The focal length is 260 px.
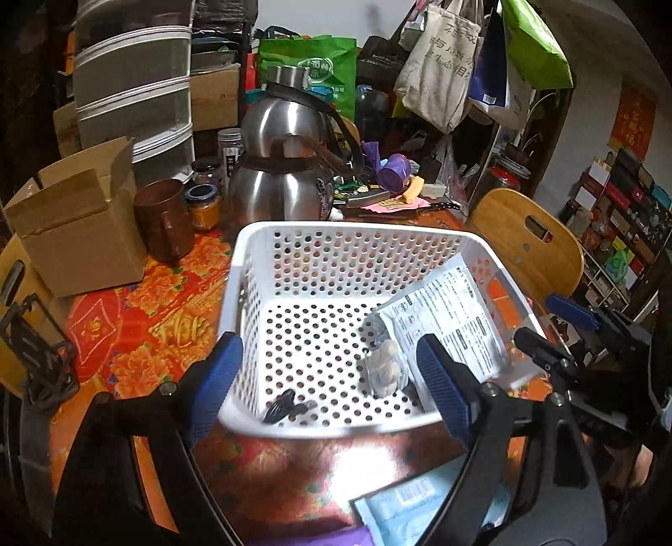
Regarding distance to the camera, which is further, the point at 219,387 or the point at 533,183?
the point at 533,183

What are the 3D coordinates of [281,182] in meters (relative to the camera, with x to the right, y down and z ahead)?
(-0.063, -0.111, 0.329)

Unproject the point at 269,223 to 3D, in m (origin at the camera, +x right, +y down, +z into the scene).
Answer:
(-0.063, -0.045, 0.270)

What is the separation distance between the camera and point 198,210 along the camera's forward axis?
39.4cm

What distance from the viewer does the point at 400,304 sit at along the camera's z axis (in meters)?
0.277

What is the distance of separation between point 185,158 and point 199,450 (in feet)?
1.567

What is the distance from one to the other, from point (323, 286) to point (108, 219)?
30.4 centimetres

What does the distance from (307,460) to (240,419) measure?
0.442 ft

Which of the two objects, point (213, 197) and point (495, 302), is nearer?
point (495, 302)

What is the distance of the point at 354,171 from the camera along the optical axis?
342mm

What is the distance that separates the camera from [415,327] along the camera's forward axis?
26.3 cm

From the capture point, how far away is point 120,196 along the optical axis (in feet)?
0.844

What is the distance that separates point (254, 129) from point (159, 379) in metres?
0.336

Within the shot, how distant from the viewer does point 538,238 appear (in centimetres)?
58.2

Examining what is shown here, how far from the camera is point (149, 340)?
0.268 m

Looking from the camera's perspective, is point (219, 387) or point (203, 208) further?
point (203, 208)

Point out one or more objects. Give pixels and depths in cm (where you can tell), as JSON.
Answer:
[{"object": "light blue packet", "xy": [407, 512]}, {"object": "brown cup", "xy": [164, 219], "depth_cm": 30.8}, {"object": "white perforated basket", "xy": [336, 229], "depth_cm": 28.2}, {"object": "steel kettle", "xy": [281, 167], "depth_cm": 32.1}, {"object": "white printed pouch", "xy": [454, 323], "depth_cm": 25.5}, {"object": "coiled black cable", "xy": [281, 410]}]

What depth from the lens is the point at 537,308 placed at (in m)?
0.400
